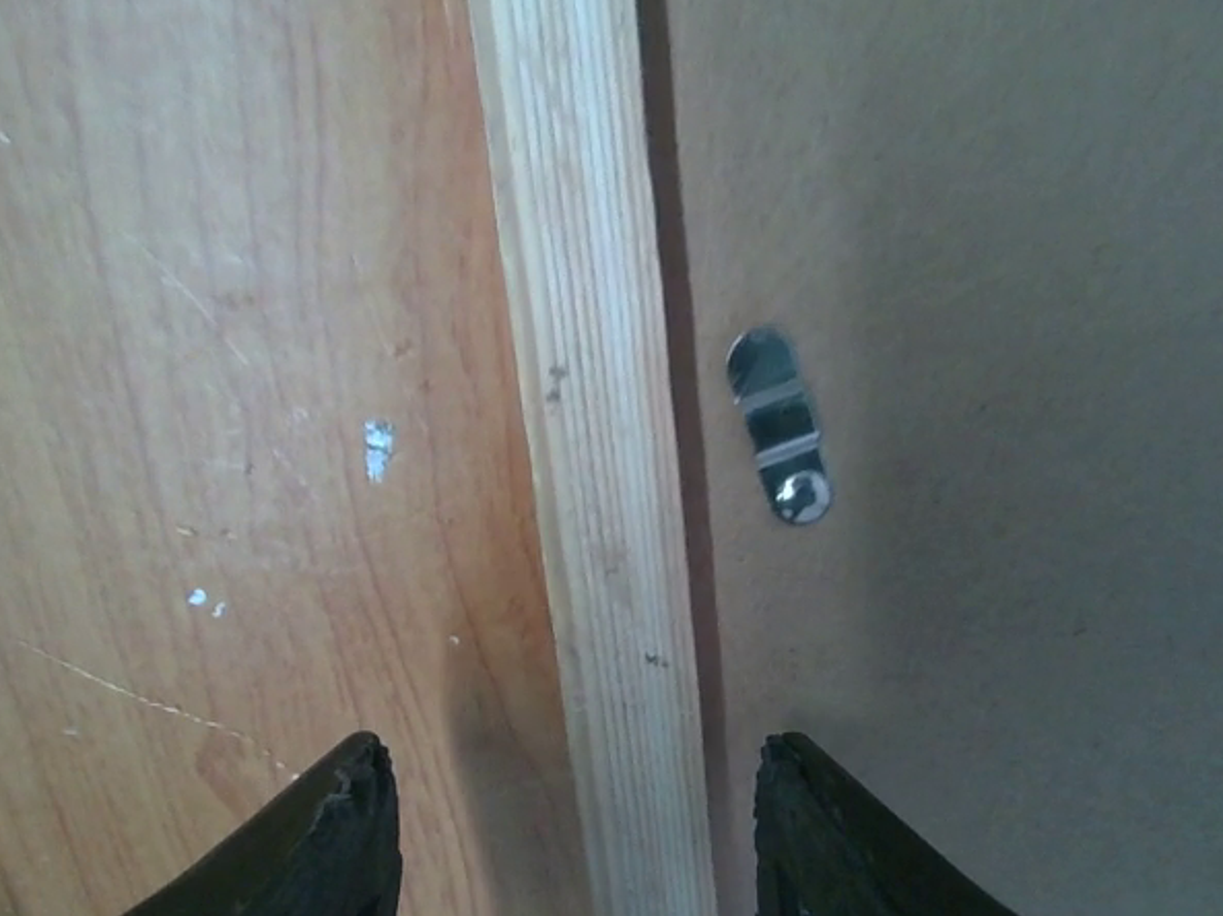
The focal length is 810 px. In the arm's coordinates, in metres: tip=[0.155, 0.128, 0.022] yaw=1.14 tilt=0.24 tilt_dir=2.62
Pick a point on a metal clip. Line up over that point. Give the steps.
Metal clip: pixel (764, 372)
Spot straight below the gripper: (574, 692)
Gap right in the picture ≈ 0.023 m
Gap up in the picture ≈ 0.045 m
Picture right, in the arm's axes = (cos(yaw), sin(yaw)) = (cos(1.14), sin(1.14)) = (0.418, 0.909)
Picture up, in the arm's axes = (-sin(yaw), cos(yaw)) = (-0.909, 0.418)
Move = gap right · picture right + gap up · picture up = 0.023 · (0.418, 0.909) + 0.045 · (-0.909, 0.418) = (-0.031, 0.040) m
Goal = tip + move = (0.155, 0.128) + (-0.031, 0.040) = (0.124, 0.168) m
Distance to move = √((-0.031)² + 0.040²) = 0.051 m
Already lined up (within 0.02 m)? 0.051 ≥ 0.02, so no
